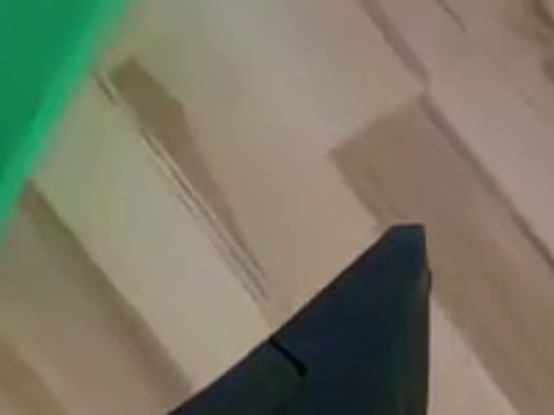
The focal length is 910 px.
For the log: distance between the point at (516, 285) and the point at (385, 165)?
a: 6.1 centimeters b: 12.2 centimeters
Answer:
a
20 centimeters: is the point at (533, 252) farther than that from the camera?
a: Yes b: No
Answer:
a
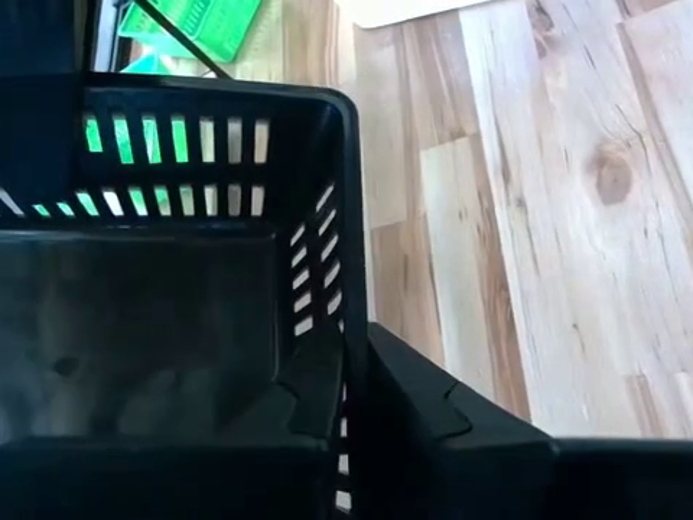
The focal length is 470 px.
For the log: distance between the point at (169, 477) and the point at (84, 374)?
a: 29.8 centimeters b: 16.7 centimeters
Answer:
b
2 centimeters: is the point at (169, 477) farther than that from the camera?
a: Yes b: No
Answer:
a
